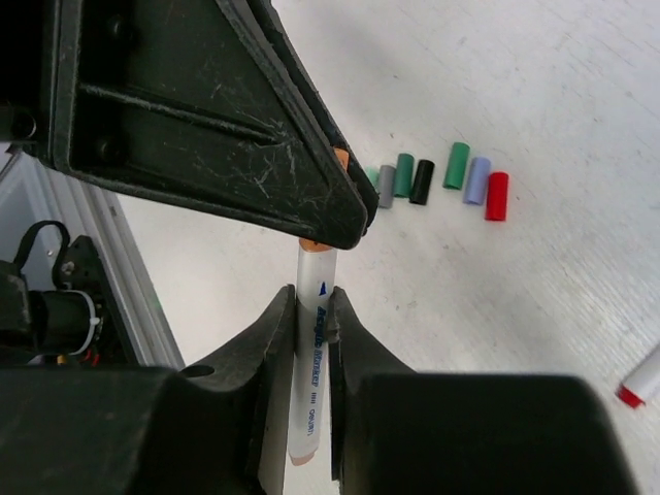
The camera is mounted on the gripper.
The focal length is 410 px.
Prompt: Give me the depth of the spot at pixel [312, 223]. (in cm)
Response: 11.2 centimeters.

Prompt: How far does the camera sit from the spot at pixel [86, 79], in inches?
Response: 3.7 inches.

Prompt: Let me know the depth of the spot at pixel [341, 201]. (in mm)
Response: 110 millimeters.

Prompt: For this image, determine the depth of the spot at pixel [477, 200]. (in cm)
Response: 25.9 centimeters.

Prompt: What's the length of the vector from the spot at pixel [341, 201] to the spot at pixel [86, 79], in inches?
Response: 2.7 inches.

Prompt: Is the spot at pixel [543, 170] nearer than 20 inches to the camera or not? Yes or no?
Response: Yes.

